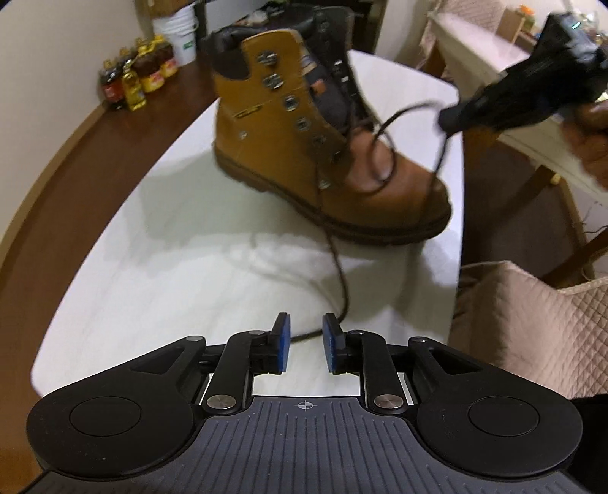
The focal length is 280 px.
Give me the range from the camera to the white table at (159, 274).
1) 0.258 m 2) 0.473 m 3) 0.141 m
1

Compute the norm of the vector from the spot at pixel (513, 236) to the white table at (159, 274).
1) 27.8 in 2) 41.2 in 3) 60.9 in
3

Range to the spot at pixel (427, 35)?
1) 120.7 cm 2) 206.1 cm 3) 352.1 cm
1

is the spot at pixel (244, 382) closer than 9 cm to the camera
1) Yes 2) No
1

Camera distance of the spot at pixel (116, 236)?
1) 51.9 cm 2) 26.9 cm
2

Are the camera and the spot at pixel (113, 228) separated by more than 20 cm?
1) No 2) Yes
2

